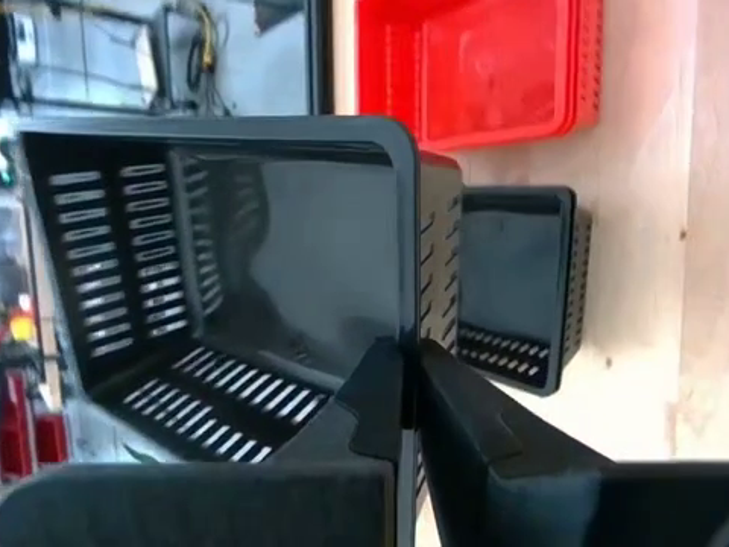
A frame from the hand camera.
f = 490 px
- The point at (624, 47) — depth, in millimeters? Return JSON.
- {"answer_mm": 271}
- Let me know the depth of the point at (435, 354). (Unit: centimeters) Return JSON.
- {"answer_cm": 9.3}
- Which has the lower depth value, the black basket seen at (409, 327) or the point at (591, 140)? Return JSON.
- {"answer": "black basket seen at (409, 327)"}
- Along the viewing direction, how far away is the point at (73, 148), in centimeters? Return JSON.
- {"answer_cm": 17.5}
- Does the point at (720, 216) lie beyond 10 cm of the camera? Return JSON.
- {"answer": true}
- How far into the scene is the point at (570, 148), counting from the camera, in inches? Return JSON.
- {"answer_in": 11.8}
